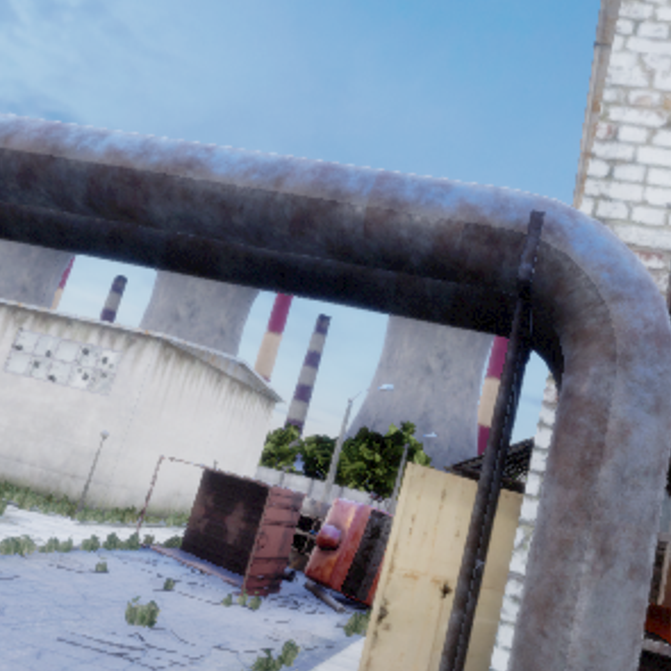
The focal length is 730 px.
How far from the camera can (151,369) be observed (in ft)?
110

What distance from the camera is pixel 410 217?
13.0ft

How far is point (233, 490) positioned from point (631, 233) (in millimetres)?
20117

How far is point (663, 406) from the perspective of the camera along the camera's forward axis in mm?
3443

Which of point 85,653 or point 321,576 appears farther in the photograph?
point 321,576

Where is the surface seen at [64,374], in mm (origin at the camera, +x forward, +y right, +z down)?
(53008, -18704, 2622)

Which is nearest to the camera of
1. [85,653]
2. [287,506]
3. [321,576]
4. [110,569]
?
[85,653]

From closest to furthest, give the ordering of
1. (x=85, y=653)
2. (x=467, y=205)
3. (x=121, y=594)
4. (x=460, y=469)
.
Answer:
1. (x=467, y=205)
2. (x=85, y=653)
3. (x=460, y=469)
4. (x=121, y=594)

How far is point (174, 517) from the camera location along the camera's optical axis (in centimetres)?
3411

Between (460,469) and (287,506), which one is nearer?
(460,469)

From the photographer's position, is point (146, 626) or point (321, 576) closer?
point (146, 626)

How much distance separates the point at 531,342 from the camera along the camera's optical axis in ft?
15.9

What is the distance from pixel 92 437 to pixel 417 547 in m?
23.5

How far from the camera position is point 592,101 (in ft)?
40.5

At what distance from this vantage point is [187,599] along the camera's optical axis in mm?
18919

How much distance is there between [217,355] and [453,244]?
3607 cm

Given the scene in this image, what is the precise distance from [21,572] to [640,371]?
17.3 meters

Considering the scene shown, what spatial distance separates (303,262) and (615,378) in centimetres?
248

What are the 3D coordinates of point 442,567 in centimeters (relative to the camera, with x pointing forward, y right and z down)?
(1293, 195, 411)

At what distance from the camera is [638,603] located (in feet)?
10.8

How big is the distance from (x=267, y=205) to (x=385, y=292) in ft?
3.94

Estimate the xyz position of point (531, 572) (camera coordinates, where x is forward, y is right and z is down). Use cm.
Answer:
(351, 96, 115)

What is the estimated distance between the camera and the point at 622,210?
8172 mm
